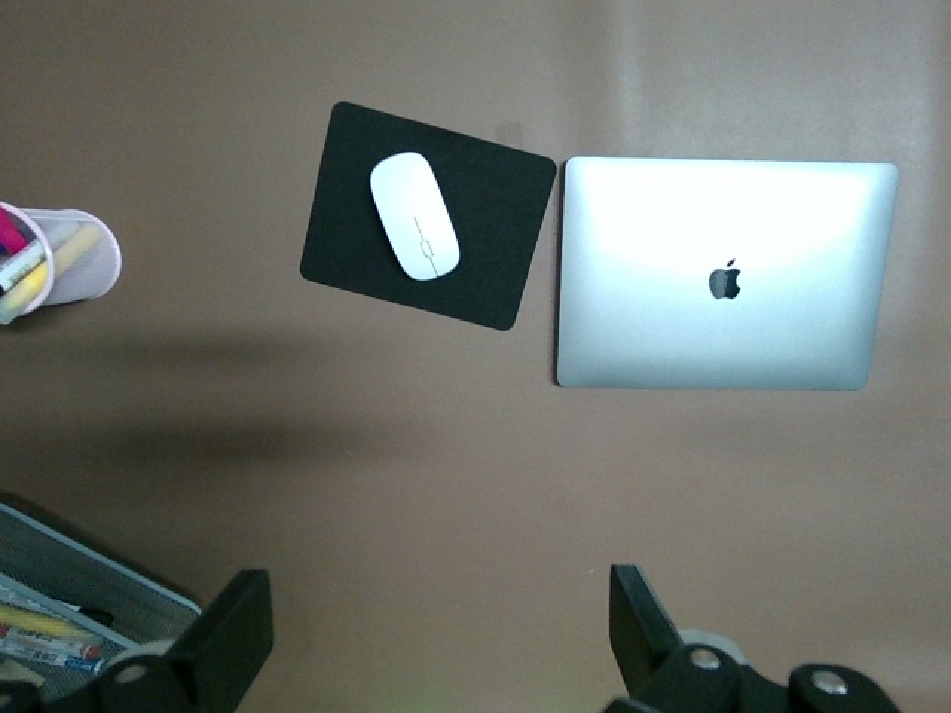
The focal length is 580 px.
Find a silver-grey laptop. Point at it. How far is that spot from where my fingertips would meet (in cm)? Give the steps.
Where the fingertips would meet: at (444, 580), depth ≈ 16.4 cm
Silver-grey laptop: at (715, 274), depth ≈ 53.2 cm
Forward = object depth − fingertip depth = 53.2 − 16.4 = 36.8 cm
Right of the fingertips ≈ 22.8 cm
Down from the fingertips ≈ -14.5 cm
Straight-line distance = √(forward² + right² + down²) = √(36.8² + 22.8² + (-14.5)²) = 45.7 cm
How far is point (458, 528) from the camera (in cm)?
58.8
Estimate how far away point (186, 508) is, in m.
0.580
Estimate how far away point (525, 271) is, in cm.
53.5
